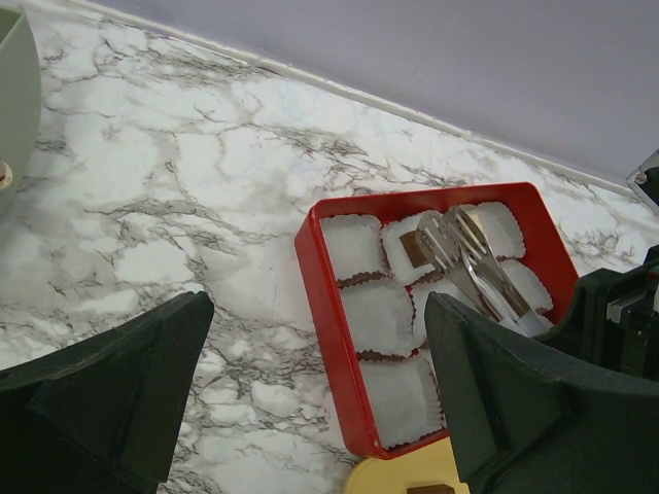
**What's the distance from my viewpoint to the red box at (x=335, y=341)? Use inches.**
Close to 12.2 inches.

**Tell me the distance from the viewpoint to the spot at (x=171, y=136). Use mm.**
379 millimetres, roughly.

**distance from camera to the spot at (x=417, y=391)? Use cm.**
The camera is 34.9 centimetres from the spot at (x=417, y=391).

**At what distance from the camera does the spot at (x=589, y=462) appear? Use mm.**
59 millimetres, roughly.

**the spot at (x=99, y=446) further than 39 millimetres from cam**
Yep

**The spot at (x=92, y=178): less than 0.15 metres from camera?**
Nope

